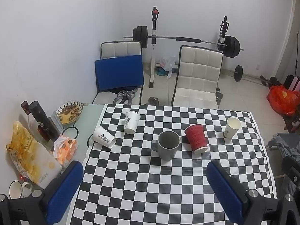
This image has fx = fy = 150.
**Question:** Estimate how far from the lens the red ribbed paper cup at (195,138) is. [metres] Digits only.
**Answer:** 0.594

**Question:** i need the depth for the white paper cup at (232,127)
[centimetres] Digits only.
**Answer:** 59.9

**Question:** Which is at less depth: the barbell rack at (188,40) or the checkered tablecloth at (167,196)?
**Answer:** checkered tablecloth

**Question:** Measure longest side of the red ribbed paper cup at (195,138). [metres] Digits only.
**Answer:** 0.127

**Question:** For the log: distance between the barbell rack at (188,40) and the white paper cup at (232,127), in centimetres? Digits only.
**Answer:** 162.1

